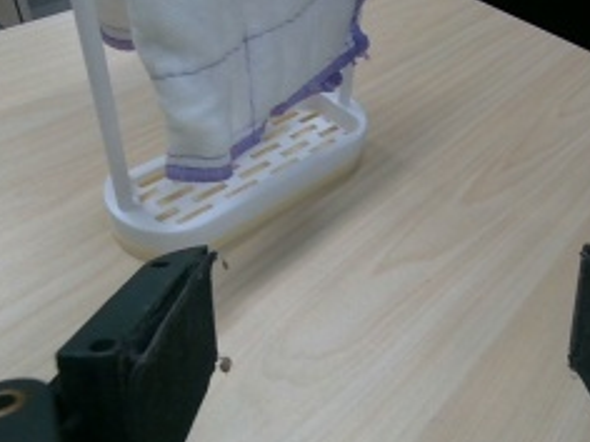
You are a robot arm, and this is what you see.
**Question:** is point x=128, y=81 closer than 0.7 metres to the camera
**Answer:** yes

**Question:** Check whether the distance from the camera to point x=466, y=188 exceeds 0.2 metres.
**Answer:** yes

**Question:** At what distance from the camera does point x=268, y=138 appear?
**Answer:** around 0.344 metres

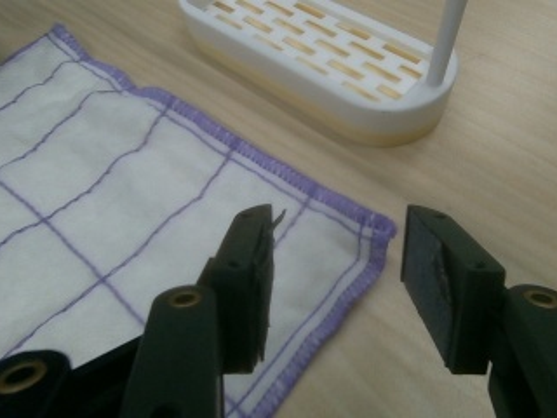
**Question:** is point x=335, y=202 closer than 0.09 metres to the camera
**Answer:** no

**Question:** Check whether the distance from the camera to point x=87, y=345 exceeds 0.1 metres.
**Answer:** yes

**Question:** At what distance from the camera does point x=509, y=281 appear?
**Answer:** around 0.143 metres

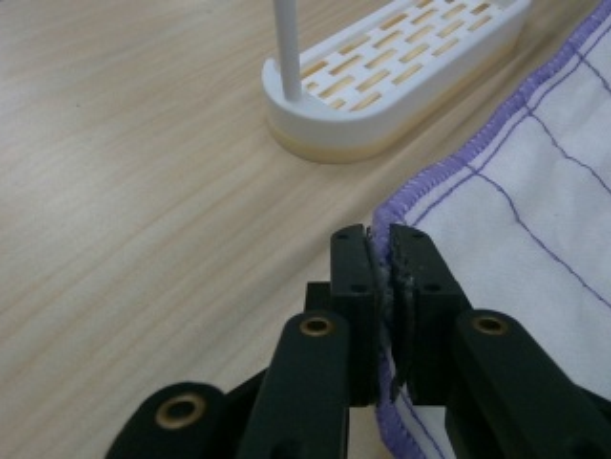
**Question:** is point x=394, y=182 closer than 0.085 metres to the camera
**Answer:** no

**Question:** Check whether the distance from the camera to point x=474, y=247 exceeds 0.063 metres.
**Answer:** yes

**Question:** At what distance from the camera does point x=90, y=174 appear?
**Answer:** around 0.191 metres

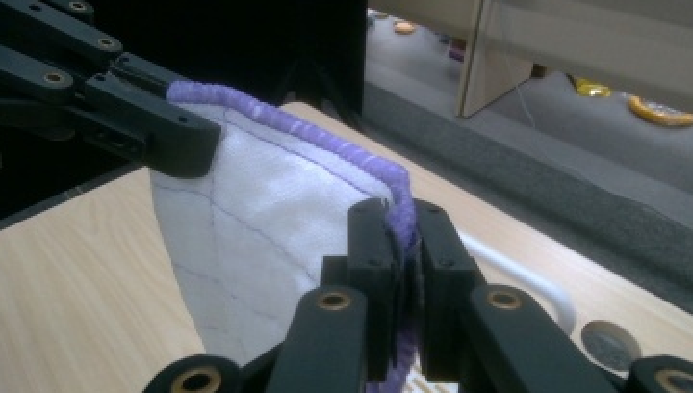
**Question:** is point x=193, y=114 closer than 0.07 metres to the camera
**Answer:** no

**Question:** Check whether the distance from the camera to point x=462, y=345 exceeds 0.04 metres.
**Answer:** yes

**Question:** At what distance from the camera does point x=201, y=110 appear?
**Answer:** around 0.141 metres

